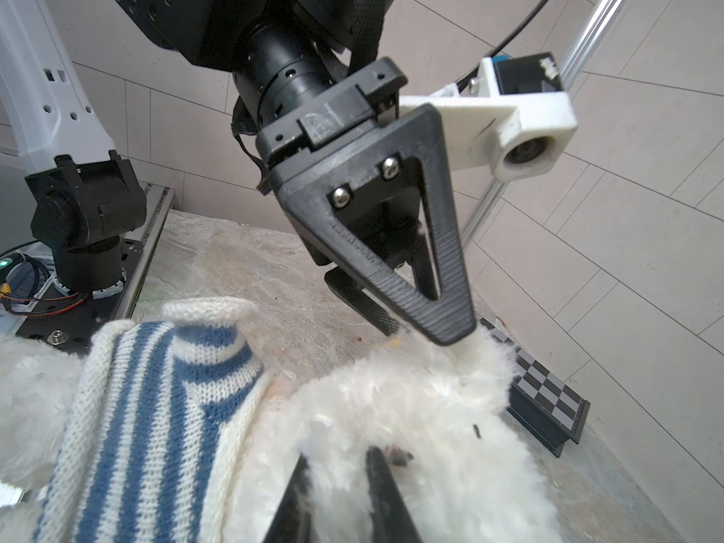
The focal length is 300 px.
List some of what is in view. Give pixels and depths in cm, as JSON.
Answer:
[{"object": "blue-and-white striped shirt", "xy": [140, 399], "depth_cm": 10.7}]

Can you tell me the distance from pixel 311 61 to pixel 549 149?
0.413 ft

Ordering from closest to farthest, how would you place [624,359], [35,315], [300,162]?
[300,162] < [35,315] < [624,359]

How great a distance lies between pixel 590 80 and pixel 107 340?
34.99 inches

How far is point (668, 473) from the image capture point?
48.1 cm

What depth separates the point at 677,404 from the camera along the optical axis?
0.49m

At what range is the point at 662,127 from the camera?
57.6 cm

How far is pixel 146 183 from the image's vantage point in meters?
0.58

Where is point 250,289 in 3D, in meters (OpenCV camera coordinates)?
(-0.179, 0.028, 0.468)

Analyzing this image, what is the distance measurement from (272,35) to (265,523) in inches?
7.54

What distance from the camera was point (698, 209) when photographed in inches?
20.41

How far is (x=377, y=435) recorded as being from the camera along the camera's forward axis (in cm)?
8.8

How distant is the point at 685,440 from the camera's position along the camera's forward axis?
1.564 feet

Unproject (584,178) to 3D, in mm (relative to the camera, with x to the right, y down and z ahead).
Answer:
(436, -169, 665)

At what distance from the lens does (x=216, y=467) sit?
0.311ft

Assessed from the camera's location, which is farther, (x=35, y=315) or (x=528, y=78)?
(x=35, y=315)

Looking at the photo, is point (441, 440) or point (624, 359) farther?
point (624, 359)

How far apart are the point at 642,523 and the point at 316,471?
58.9cm
